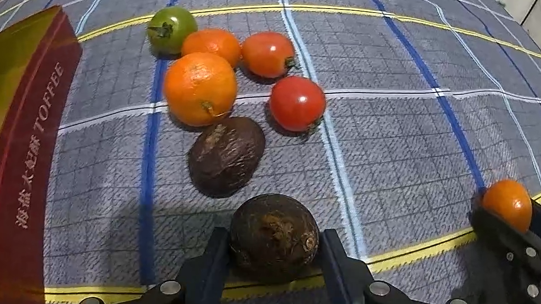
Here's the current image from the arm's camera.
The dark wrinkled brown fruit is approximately 0.036 m in width.
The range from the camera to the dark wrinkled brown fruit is 0.104 m.
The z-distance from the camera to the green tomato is 0.159 m.
